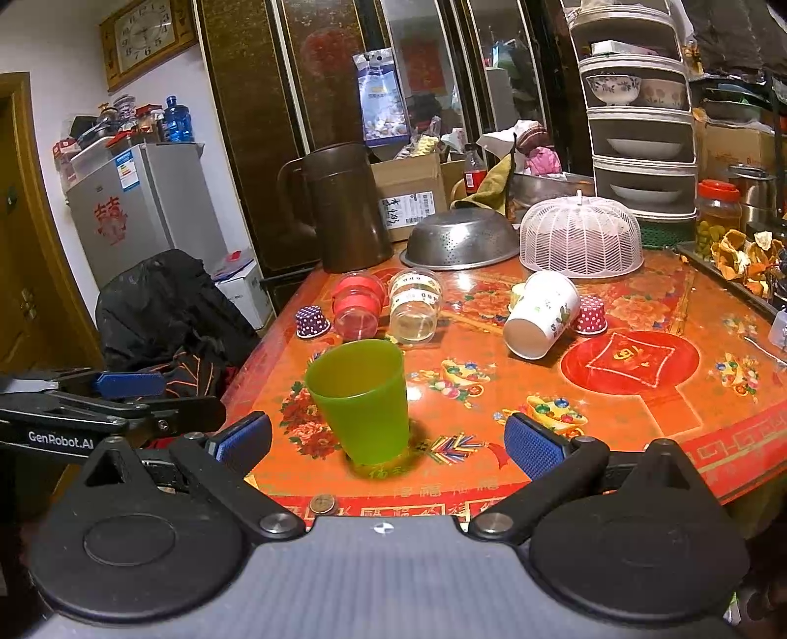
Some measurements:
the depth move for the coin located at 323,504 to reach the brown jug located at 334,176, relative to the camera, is farther
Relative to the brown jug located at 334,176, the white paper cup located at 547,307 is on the right in the image.
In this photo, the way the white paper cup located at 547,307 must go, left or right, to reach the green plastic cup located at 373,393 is left.
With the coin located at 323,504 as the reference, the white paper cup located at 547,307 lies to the right in the picture.
